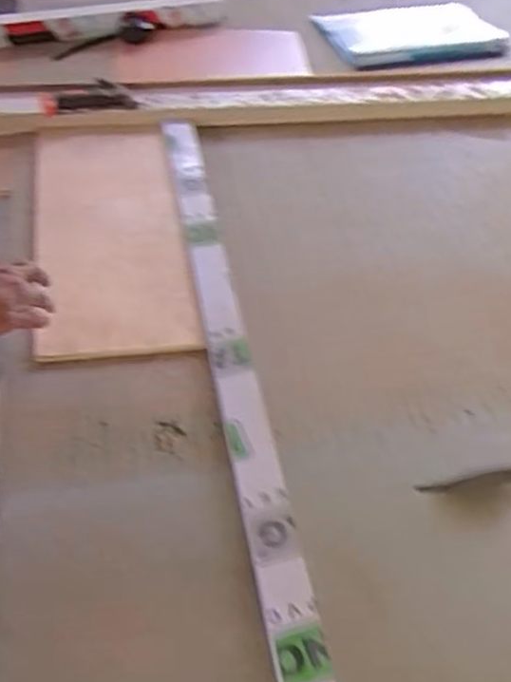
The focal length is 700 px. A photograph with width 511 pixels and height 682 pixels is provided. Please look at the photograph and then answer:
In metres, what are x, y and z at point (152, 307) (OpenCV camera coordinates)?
(-0.133, -0.043, 0.899)

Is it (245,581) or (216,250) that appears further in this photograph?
(216,250)

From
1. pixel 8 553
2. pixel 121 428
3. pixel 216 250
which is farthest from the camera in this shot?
pixel 216 250

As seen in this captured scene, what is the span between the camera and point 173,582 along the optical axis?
0.663 metres

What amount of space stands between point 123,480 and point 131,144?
24.12 inches

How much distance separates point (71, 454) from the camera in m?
0.745

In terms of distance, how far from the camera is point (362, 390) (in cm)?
83.9

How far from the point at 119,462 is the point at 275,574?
0.691 feet

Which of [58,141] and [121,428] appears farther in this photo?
[58,141]

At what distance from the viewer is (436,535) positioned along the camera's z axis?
2.332ft

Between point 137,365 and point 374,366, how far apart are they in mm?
289

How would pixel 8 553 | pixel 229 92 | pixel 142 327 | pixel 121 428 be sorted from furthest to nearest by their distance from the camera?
pixel 229 92 > pixel 142 327 > pixel 121 428 > pixel 8 553

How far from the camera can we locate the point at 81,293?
2.960ft

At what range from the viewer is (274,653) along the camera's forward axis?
60.4cm

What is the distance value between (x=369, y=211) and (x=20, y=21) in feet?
2.632

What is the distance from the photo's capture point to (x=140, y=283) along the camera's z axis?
3.044ft

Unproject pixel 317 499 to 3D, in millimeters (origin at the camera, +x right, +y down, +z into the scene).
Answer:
(66, 168, 737)

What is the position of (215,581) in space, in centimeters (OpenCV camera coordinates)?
(-3.9, 23.3, 66.6)

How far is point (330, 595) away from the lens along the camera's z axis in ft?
2.177

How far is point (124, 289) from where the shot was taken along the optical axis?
36.20 inches

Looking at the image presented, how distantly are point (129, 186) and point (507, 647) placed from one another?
2.575 ft

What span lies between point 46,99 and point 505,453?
904 mm

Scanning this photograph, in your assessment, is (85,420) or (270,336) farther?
(270,336)
